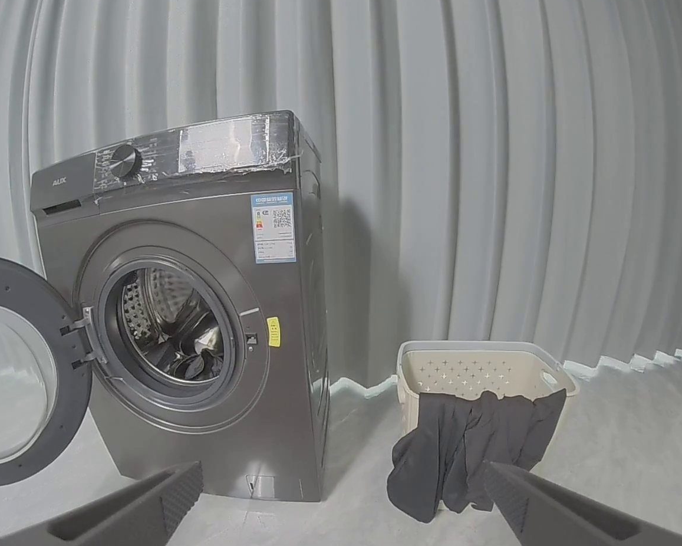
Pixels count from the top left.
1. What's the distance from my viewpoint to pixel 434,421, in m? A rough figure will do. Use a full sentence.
The camera sees pixel 434,421 at a depth of 0.50 metres.
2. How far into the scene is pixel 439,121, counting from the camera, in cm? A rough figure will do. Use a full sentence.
The depth of pixel 439,121 is 94 centimetres.
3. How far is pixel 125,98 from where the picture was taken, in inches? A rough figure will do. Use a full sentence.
The estimated depth of pixel 125,98 from the camera is 37 inches.
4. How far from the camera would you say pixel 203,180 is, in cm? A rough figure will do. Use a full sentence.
Relative to the camera, pixel 203,180 sits at a depth of 46 centimetres.
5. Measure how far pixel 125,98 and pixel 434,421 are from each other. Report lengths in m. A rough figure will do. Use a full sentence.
The segment joining pixel 125,98 and pixel 434,421 has a length of 1.42 metres.
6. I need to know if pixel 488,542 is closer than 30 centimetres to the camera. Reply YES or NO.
NO.
